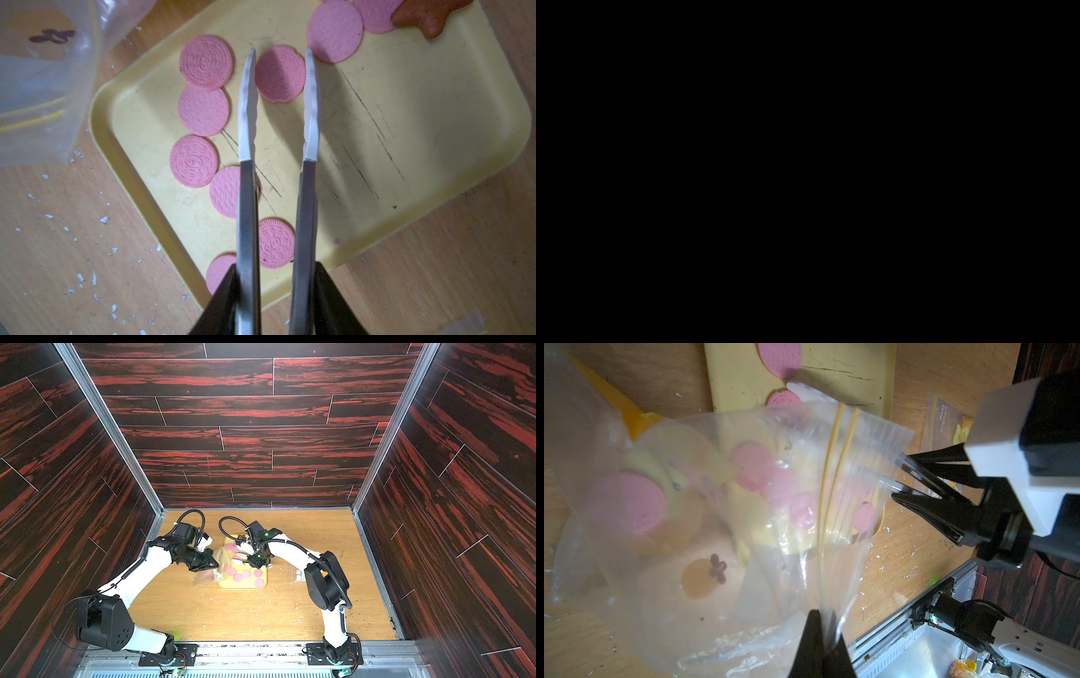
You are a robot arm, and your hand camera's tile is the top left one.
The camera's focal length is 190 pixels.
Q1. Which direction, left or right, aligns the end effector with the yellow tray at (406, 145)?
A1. right

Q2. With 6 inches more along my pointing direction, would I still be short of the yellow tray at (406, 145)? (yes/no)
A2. no

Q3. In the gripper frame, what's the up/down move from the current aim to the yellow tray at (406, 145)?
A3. up: 1.2 inches

